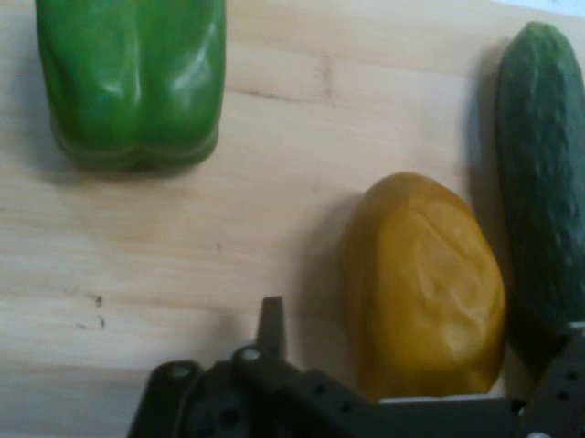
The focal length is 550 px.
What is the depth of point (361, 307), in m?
0.19
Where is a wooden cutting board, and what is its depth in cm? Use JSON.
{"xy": [131, 273], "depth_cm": 21.7}
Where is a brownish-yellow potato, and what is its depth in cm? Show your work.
Pixel: (423, 286)
Edge pixels: (343, 289), (501, 278)
Apparent size = sqrt((501 - 343)**2 + (289 - 278)**2) = 158 px
Real size ~ 5.4 cm
Depth = focal length * real size / apparent size = 550 * 5.4 / 158 = 18.8 cm
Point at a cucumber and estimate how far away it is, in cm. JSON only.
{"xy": [539, 95], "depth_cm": 23.2}
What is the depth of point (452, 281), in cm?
18.4
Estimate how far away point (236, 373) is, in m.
0.13
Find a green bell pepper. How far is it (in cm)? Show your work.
Pixel: (134, 67)
Edge pixels: (45, 84), (223, 84)
Apparent size = 223 - 45 = 178 px
Real size ~ 5.8 cm
Depth = focal length * real size / apparent size = 550 * 5.8 / 178 = 17.9 cm
